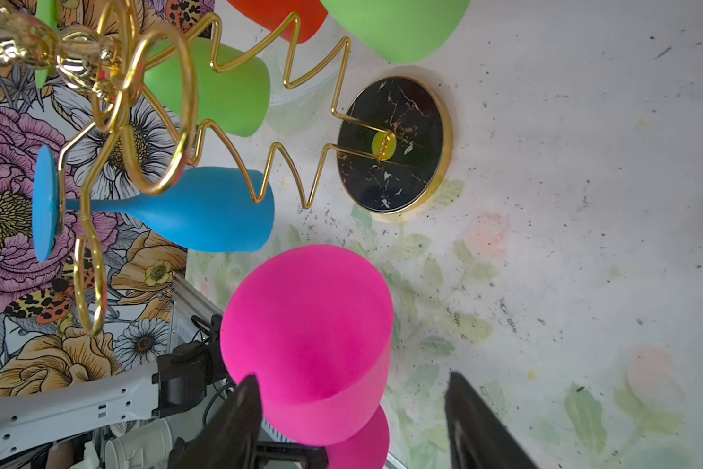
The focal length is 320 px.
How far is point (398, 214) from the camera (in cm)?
39.3
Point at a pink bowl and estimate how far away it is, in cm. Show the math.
Pixel: (309, 312)
Edge pixels: (221, 336), (389, 352)
Span in pixels = √((389 − 221)² + (352 − 336)²) = 169 px
True span ≈ 8.0 cm
Depth = focal length × true span / span in pixels = 320 × 8.0 / 169 = 15.1 cm
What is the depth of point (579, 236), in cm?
27.9
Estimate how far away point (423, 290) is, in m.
0.37
